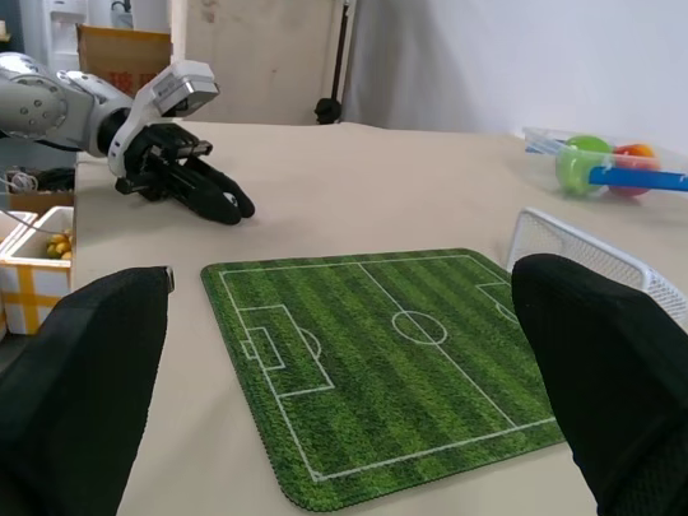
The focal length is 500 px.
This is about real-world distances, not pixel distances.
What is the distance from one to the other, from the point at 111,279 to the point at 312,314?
232 mm

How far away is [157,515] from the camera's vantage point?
7.00 inches

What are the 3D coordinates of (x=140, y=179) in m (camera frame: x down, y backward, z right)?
(-0.067, -0.419, -0.173)

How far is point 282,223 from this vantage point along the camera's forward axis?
0.442 m

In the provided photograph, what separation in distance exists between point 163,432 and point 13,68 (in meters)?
0.338

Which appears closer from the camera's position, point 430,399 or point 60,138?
point 430,399

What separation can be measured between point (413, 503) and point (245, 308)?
152 millimetres

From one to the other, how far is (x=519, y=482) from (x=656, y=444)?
17.2 cm

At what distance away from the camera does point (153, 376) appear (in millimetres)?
90

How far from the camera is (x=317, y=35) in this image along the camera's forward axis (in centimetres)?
122.1

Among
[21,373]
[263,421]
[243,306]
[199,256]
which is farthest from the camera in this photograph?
[199,256]

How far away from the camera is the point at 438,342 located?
0.305 meters

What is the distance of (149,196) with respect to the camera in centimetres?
43.7

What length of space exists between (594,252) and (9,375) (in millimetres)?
355

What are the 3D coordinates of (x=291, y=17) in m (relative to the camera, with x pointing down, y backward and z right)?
(-0.573, -1.170, -0.125)

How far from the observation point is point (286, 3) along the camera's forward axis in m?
1.151

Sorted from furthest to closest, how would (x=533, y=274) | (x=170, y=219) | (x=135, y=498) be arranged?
(x=170, y=219) > (x=135, y=498) > (x=533, y=274)

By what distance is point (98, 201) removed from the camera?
42.4cm

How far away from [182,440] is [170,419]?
14mm

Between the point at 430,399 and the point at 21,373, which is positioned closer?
the point at 21,373

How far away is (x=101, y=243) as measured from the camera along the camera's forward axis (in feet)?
1.169

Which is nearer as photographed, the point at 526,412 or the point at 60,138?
the point at 526,412

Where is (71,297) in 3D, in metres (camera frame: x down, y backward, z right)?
(0.006, -0.076, -0.042)
